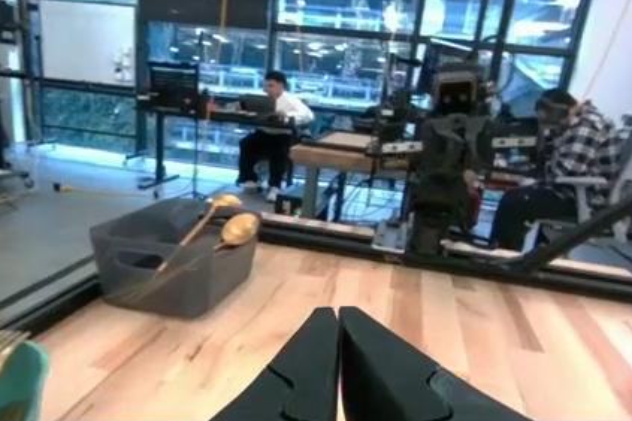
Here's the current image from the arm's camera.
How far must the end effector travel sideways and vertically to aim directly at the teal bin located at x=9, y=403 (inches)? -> left by 7.2 inches, down by 5.4 inches
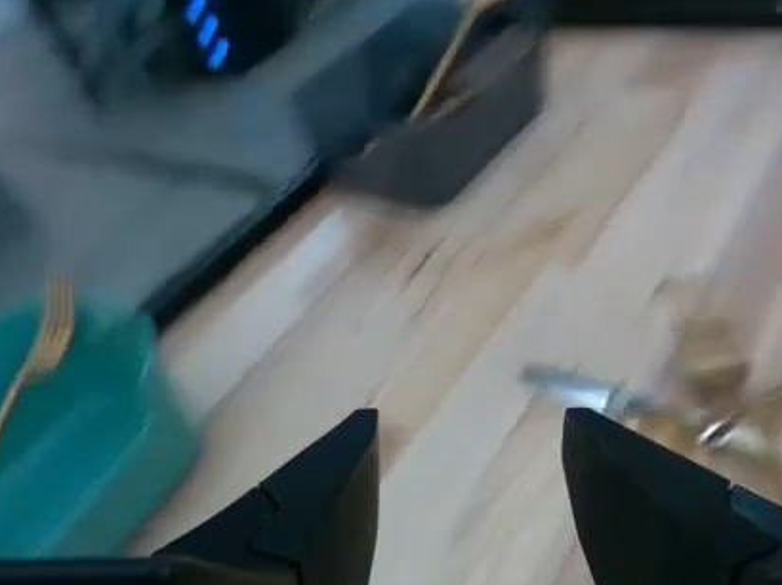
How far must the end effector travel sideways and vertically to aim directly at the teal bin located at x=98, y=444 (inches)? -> left by 8.2 inches, down by 5.6 inches
